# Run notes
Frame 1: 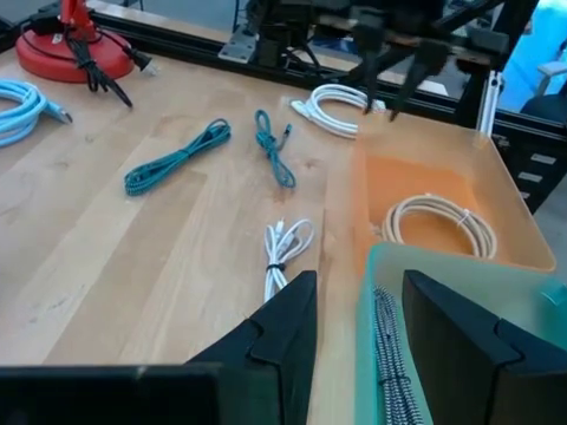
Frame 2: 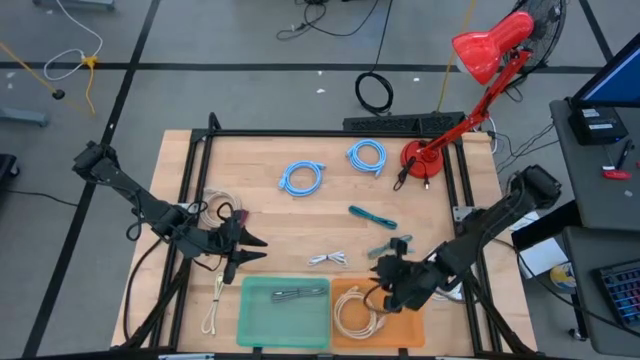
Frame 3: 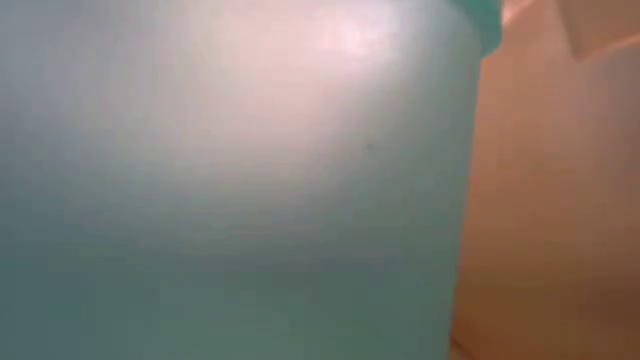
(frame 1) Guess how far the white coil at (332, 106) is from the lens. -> 65.3 centimetres
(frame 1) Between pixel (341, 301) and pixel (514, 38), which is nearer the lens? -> Pixel (341, 301)
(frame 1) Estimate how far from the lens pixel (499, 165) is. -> 47.2 centimetres
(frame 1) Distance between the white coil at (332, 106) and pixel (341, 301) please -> 39.7 centimetres
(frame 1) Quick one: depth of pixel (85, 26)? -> 60.0 centimetres
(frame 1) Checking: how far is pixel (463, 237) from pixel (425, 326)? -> 41.0 centimetres
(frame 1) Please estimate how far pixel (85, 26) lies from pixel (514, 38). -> 67.5 centimetres
